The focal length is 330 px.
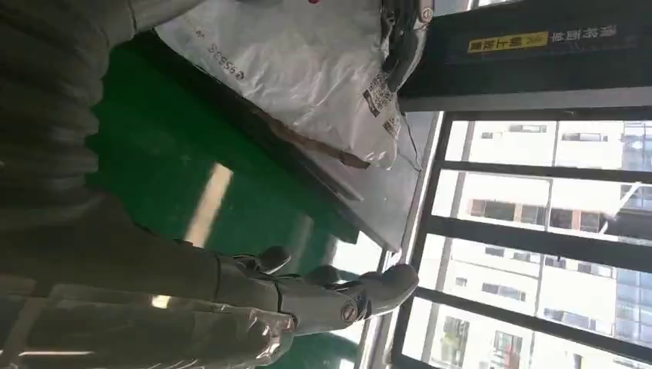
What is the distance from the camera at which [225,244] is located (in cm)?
36.6

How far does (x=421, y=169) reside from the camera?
0.746 meters

